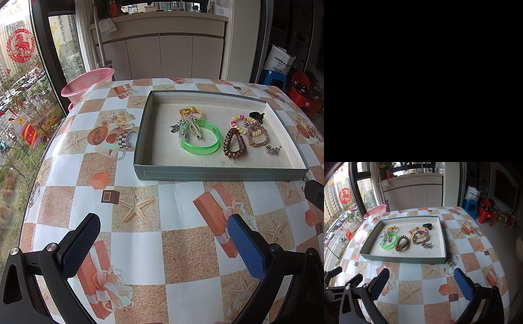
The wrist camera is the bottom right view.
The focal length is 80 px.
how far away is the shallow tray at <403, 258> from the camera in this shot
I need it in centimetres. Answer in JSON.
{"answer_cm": 19.7}
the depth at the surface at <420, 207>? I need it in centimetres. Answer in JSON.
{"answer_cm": 137.9}
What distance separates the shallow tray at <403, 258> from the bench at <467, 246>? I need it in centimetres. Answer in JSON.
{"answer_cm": 22.0}
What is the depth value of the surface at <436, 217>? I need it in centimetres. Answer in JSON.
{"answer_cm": 31.7}
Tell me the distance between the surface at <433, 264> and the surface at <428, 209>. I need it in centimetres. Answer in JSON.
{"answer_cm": 37.0}
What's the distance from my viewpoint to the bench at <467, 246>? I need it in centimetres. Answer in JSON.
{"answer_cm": 24.3}
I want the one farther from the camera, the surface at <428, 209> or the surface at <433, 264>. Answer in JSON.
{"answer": "surface at <428, 209>"}
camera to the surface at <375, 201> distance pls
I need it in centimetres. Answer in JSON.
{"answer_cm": 117.2}
